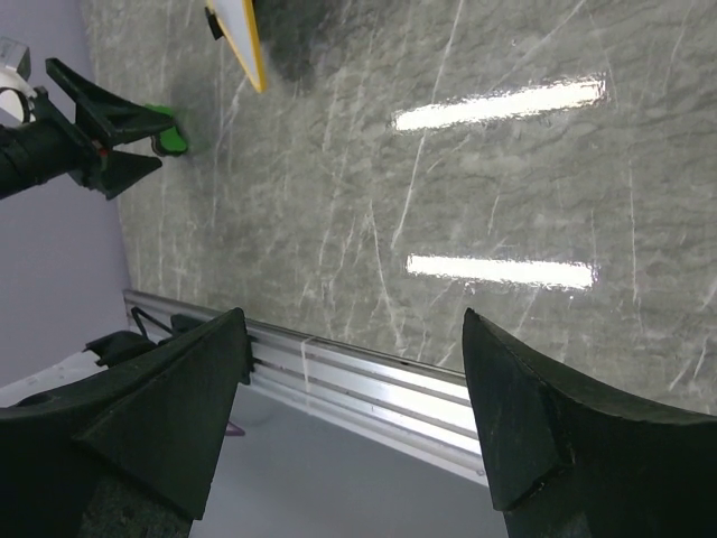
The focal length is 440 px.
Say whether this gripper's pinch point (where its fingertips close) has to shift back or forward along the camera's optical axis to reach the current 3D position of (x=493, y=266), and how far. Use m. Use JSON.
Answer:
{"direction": "forward", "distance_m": 0.187}

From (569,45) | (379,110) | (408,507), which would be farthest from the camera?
(408,507)

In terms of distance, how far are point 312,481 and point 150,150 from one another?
0.497 m

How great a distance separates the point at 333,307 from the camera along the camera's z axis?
461mm

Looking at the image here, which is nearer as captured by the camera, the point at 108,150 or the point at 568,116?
the point at 568,116

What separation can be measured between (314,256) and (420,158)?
6.49 inches

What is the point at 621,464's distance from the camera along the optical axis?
0.180 ft

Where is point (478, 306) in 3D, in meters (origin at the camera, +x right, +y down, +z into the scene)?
(0.089, 0.032, 0.351)

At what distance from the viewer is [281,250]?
0.498 metres

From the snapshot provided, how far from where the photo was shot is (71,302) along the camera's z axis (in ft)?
2.496

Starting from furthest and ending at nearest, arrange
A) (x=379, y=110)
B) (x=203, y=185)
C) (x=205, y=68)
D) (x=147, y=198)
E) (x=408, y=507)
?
(x=147, y=198) > (x=203, y=185) > (x=205, y=68) > (x=408, y=507) > (x=379, y=110)

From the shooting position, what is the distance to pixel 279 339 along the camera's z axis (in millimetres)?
534

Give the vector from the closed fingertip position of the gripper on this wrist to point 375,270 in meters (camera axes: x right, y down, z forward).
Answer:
(0.013, -0.015, 0.264)

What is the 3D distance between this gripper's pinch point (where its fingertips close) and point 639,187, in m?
0.216

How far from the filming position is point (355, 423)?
1.560ft

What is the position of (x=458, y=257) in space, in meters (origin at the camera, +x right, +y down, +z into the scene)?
(0.073, -0.008, 0.354)

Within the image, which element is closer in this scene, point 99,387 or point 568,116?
point 99,387

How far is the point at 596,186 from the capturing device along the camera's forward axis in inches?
11.00

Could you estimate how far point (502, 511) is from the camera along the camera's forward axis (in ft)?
0.338

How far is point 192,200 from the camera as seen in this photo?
601 millimetres

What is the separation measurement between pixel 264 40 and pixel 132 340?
40.0 centimetres

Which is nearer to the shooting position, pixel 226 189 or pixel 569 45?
pixel 569 45

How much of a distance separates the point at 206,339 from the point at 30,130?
43.6 centimetres

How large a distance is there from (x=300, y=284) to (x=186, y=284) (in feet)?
0.871

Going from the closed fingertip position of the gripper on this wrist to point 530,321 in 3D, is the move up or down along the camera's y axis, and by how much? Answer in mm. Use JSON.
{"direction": "down", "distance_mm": 22}

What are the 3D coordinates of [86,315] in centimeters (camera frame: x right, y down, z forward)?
(-50.4, 8.7, 78.2)

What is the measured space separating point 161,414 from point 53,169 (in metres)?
0.450
